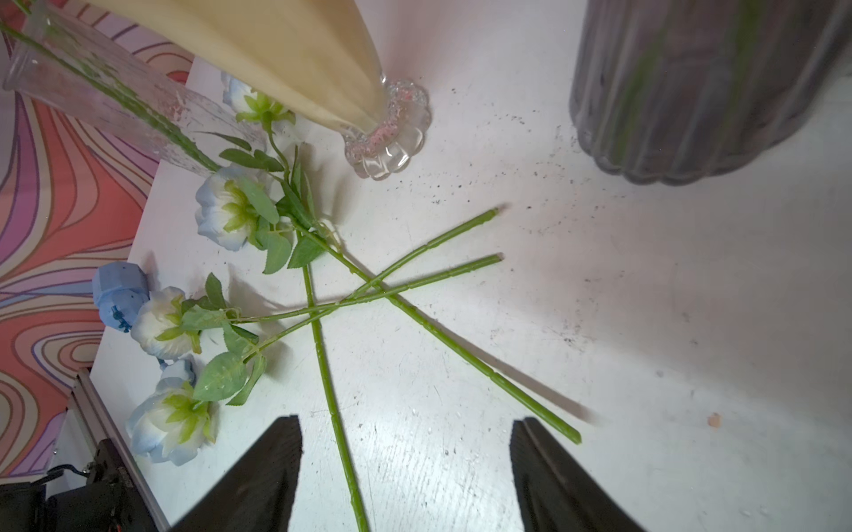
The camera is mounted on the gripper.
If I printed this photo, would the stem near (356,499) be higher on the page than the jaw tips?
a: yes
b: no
b
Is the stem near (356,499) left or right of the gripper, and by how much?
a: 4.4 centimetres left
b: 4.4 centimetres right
a
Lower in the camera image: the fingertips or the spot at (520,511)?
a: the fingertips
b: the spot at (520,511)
b
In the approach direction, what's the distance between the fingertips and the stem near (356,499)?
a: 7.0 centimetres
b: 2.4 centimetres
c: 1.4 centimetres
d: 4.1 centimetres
a
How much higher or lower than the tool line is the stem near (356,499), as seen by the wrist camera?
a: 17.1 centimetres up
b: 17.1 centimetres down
b
